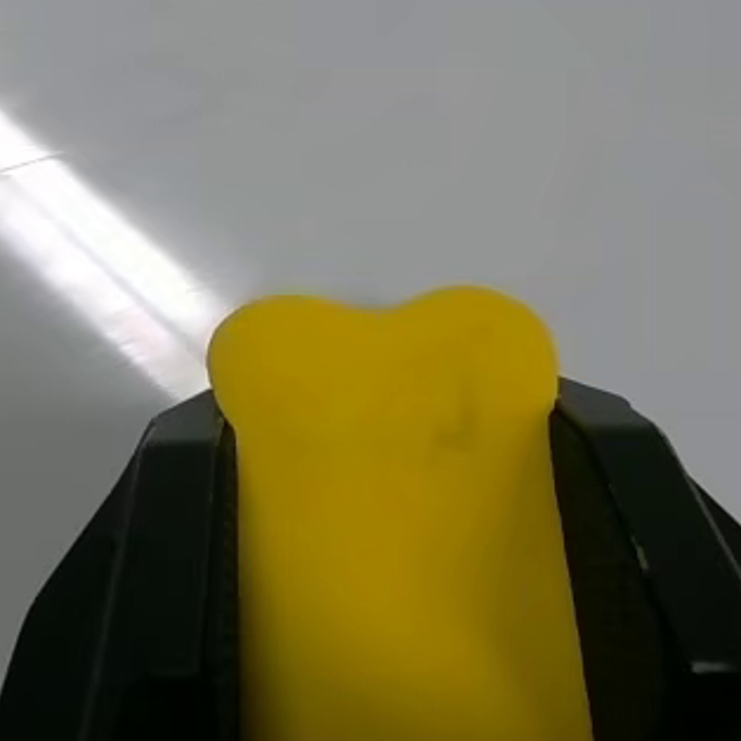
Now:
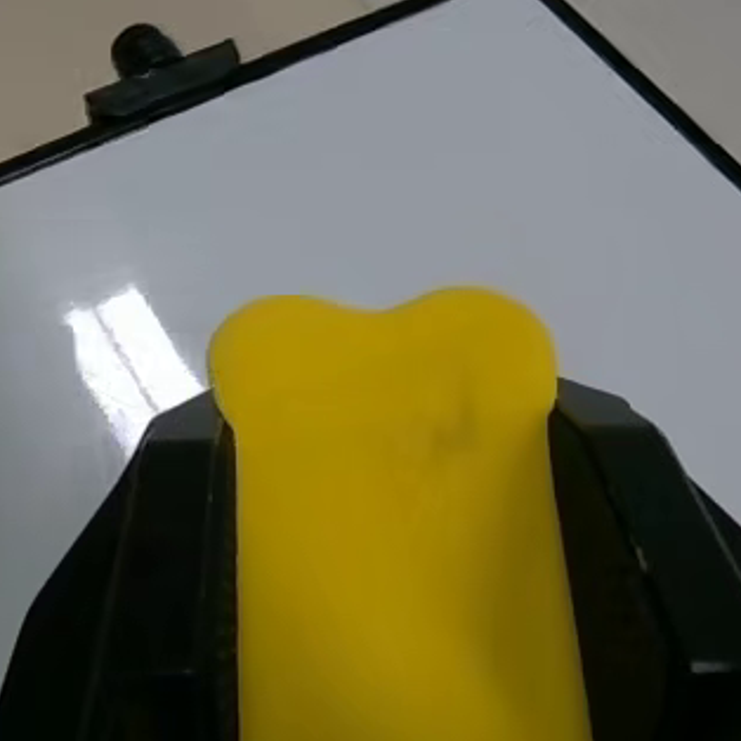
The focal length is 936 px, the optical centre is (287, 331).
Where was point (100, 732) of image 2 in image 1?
on the gripper
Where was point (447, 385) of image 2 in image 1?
moved
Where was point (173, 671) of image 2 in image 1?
on the gripper
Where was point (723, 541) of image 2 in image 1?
on the gripper
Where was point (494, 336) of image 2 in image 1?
moved
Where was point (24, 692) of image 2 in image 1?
on the gripper
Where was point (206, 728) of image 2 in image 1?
on the gripper
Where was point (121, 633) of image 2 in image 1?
on the gripper
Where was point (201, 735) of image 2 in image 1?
on the gripper
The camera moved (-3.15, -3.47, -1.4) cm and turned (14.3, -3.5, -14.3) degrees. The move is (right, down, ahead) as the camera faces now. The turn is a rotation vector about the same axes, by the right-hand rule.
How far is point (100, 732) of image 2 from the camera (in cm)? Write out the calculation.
In image 1: it moves with the camera, so can't triangulate
Depth ≈ 5.8 cm
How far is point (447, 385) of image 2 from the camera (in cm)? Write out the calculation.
In image 1: it moved, so can't triangulate
Depth ≈ 9.3 cm
